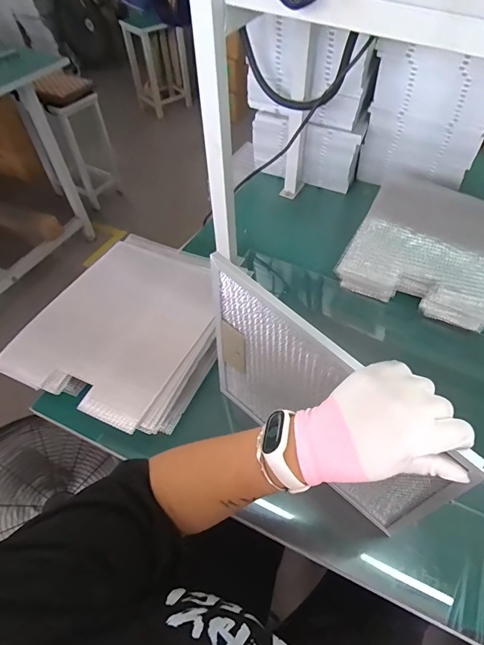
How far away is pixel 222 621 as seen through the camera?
0.896 feet

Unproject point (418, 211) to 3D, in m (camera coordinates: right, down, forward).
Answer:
(0.367, -0.226, 0.783)

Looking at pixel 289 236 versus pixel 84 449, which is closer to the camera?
pixel 84 449

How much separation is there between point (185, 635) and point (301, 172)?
3.141 feet

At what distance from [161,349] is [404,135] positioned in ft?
2.397

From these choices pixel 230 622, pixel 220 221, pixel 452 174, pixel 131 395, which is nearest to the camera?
pixel 230 622

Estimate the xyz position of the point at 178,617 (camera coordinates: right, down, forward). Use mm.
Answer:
(-48, 223, 265)

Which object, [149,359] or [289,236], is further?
[289,236]

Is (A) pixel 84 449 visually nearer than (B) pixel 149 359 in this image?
No

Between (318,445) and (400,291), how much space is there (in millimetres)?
543

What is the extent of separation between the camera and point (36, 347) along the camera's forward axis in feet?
2.230

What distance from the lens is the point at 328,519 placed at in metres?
0.631

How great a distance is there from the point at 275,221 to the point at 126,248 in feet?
1.543

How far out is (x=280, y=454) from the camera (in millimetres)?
302

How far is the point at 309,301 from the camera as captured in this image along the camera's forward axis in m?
1.172

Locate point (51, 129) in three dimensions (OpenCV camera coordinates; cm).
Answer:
(-73.7, -74.2, 167.4)

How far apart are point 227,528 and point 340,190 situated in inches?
31.96

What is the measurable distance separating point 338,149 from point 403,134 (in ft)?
0.510

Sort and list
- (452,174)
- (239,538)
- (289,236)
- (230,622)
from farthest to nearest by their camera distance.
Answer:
(289,236) > (452,174) > (239,538) > (230,622)

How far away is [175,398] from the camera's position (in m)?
0.581

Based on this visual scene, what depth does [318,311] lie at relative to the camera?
118.6cm

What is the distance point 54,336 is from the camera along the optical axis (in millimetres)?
692

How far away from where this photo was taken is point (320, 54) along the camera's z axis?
78.7 cm
